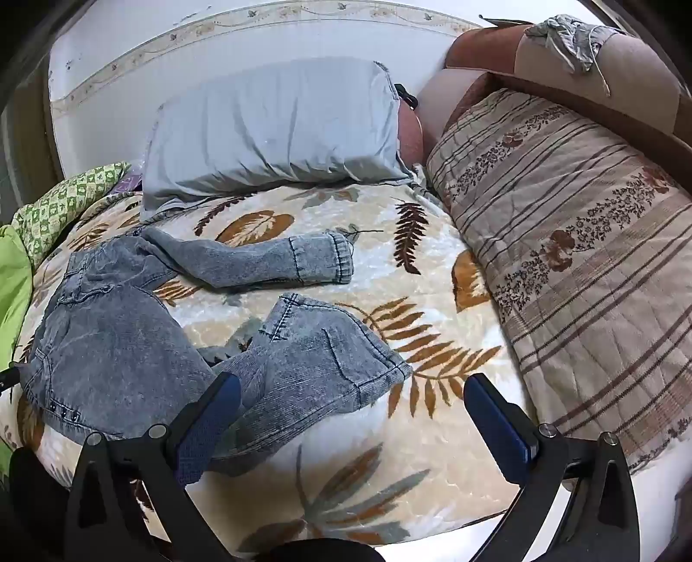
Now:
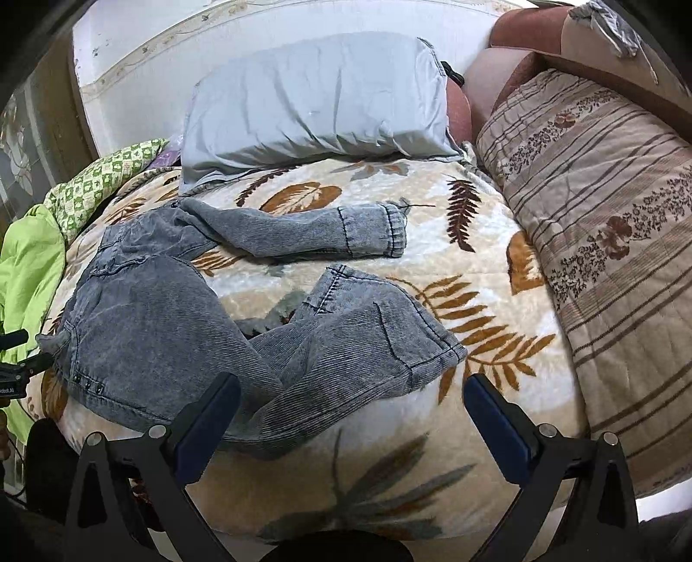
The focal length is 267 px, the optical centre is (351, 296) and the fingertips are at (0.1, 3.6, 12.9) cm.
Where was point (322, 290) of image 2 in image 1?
[276, 318]
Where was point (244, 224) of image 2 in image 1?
[202, 256]
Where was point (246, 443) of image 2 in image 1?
[216, 460]
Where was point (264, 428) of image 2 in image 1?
[231, 446]
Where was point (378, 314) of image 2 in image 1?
[327, 339]
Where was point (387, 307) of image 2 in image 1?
[335, 333]
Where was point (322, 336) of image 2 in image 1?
[276, 362]
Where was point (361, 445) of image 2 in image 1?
[321, 457]
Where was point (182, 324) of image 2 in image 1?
[150, 353]
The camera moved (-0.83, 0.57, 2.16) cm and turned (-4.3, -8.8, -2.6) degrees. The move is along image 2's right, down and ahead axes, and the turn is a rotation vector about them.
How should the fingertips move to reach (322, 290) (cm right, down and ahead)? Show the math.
Match in image 1: (276, 318)
Lens distortion: small
With the camera's turn undone = (276, 318) rotated by (4.3, 8.8, 2.6) degrees = (318, 295)
Parallax in y = 295 - 290 = 5 px, too small to triangulate
Depth by eye ~ 27.1 cm
Right of the camera = (x - centre x) * depth / focal length = (322 - 351) * 27.1 / 267 = -2.9 cm
Down from the camera = (y - centre y) * depth / focal length = (290 - 296) * 27.1 / 267 = -0.6 cm
Offset = (right, down, depth) - fingertips = (-2.9, -0.6, 27.1) - (0.1, 3.6, 12.9) = (-3.0, -4.2, 14.2) cm
Between the fingers? no
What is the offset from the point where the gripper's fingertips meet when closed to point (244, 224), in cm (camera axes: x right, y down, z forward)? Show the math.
Match in image 1: (202, 256)
Lens distortion: too large to triangulate
Depth by eye ~ 29.0 cm
Right of the camera ~ -12.7 cm
Down from the camera ~ -8.6 cm
Offset = (right, down, depth) - fingertips = (-12.7, -8.6, 29.0) - (0.1, 3.6, 12.9) = (-12.8, -12.2, 16.1) cm
Between the fingers? no
